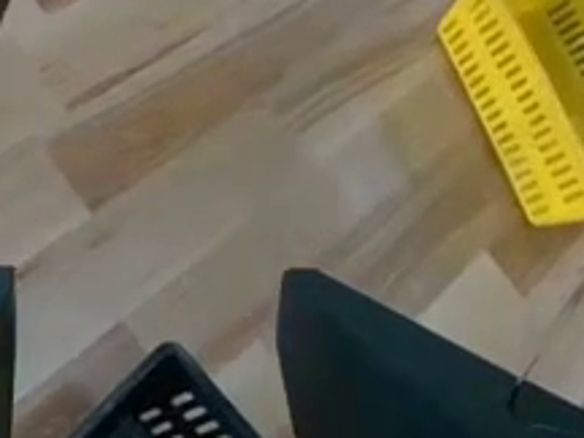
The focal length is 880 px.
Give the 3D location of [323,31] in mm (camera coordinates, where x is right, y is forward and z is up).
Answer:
(15, 488, 102)

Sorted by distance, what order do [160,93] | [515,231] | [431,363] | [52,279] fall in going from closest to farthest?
[431,363] → [52,279] → [160,93] → [515,231]

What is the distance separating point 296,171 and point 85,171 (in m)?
0.11

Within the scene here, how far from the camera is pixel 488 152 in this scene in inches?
20.52

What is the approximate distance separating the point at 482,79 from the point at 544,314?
129mm

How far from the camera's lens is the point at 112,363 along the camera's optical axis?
361mm

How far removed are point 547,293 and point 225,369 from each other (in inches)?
7.87

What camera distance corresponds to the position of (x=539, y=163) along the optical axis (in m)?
0.50

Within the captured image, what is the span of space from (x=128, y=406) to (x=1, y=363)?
0.26m

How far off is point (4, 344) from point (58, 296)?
0.922 feet

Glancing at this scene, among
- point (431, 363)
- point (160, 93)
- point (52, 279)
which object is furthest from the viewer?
point (160, 93)

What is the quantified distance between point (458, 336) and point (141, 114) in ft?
0.63

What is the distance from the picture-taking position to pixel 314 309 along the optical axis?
96 mm

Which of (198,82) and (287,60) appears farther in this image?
(287,60)

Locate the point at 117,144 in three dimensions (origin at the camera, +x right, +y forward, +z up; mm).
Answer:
(-80, 397, 34)

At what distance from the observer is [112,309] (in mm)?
369

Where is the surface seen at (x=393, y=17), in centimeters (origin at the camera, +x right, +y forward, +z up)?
(5.5, 52.1, 11.6)

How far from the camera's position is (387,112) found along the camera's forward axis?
492mm

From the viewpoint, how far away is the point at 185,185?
1.341 feet

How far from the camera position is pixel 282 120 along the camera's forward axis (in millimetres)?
453

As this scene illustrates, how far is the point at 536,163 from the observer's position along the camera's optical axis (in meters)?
0.50

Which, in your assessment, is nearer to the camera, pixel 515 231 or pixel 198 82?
pixel 198 82
